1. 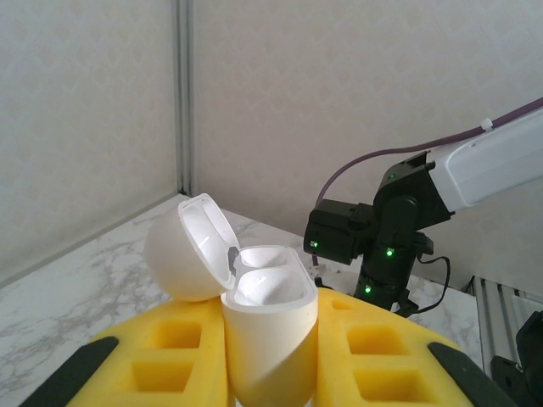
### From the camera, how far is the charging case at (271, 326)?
Roughly 6.2 cm

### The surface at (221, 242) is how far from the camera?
Roughly 8.7 cm

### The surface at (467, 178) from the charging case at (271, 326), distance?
Roughly 30.2 cm

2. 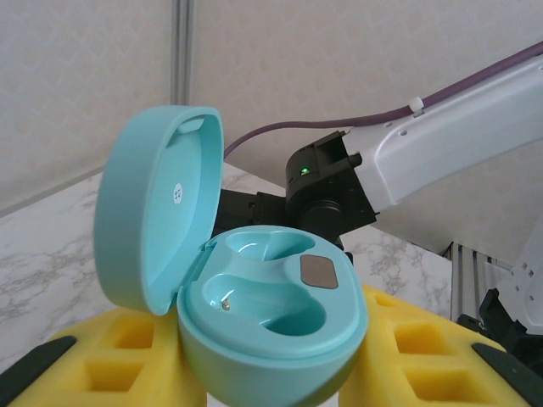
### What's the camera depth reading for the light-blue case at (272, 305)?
Roughly 7.6 cm

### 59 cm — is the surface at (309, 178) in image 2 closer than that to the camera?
Yes

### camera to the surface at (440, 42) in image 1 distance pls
Roughly 55.8 cm

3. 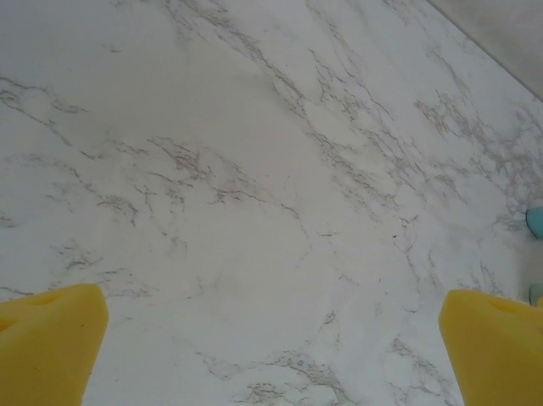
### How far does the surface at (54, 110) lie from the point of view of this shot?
Roughly 20.4 cm

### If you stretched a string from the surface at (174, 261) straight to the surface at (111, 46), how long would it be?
Roughly 15.7 cm

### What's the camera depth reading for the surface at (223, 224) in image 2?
Roughly 29.2 cm

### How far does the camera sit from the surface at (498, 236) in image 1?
Roughly 63.0 cm

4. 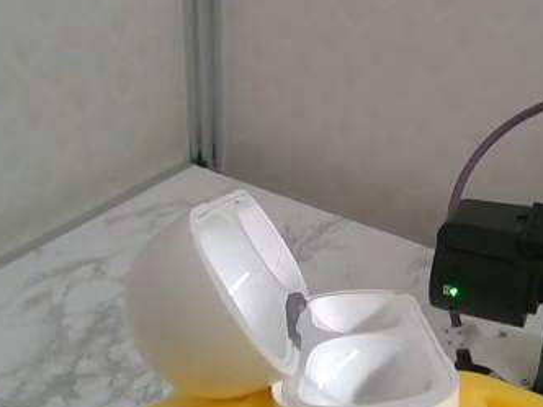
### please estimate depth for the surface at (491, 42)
Roughly 66.1 cm

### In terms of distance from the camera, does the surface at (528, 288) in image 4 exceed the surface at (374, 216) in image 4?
No

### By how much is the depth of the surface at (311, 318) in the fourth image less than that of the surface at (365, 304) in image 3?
21.2 cm

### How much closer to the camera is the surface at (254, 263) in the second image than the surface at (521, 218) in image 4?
28.0 cm

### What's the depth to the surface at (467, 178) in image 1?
Roughly 30.0 cm

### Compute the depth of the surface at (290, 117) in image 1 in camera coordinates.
Roughly 73.0 cm

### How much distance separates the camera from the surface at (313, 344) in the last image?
Roughly 8.0 cm

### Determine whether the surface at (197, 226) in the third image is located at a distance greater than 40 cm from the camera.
No

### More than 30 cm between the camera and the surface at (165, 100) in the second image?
Yes

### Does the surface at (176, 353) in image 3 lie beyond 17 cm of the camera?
Yes

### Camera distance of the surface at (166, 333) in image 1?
Roughly 6.8 cm

